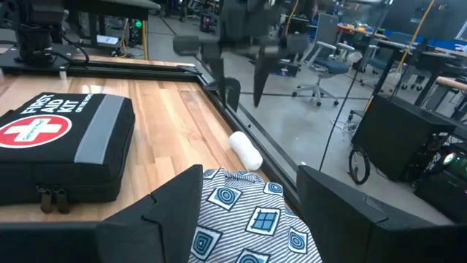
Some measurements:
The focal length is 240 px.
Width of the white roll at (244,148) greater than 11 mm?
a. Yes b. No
a
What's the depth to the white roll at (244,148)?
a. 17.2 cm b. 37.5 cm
b
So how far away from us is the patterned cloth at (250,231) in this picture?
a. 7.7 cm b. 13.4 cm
b
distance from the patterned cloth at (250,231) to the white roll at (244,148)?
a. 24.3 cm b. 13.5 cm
a
